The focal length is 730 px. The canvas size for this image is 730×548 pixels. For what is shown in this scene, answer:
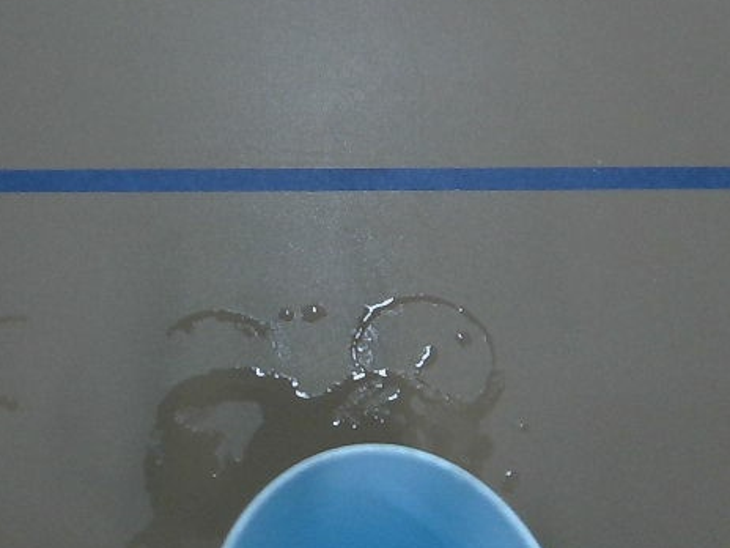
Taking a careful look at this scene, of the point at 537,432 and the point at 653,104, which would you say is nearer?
the point at 537,432

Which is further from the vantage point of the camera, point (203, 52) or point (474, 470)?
point (203, 52)

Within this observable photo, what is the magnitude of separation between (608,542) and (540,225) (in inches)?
4.23

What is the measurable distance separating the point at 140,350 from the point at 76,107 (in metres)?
0.108

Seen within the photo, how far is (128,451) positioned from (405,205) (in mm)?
127

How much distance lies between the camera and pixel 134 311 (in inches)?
9.39

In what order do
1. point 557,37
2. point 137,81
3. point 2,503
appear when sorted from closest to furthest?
1. point 2,503
2. point 137,81
3. point 557,37

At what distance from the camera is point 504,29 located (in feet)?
1.014

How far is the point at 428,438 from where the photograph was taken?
22.6 centimetres

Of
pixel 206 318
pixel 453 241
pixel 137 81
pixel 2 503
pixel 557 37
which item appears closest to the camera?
pixel 2 503

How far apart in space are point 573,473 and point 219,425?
10.9 cm

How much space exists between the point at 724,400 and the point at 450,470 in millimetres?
133

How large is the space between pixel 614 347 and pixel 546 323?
0.075 feet

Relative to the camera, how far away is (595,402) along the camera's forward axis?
235 mm

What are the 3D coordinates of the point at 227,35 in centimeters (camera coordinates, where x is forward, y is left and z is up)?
(29.9, 5.7, 9.9)

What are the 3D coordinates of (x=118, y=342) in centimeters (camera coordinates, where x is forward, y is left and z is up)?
(23.3, 8.1, -2.2)

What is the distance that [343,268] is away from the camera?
25.1 centimetres

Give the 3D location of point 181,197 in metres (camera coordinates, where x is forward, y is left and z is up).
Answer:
(0.260, 0.067, 0.028)

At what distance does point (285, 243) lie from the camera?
254 mm

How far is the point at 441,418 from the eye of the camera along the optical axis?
0.229 meters

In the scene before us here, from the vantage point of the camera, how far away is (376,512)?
16.0 cm

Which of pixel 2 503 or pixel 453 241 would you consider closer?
pixel 2 503

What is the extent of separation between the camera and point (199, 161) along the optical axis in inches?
10.57
